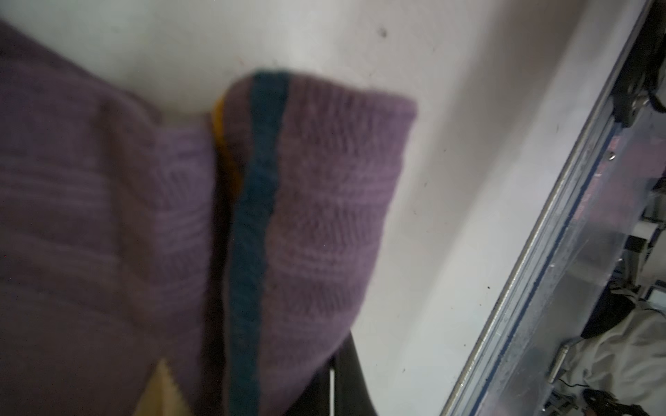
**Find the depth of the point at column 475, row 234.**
15.5 centimetres

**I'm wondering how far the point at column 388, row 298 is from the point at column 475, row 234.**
7.7 centimetres

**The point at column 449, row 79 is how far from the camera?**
10.3 centimetres

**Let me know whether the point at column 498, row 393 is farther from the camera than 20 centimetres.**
yes

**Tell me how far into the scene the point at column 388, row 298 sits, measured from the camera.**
12.5 centimetres

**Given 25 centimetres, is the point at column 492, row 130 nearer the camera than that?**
yes

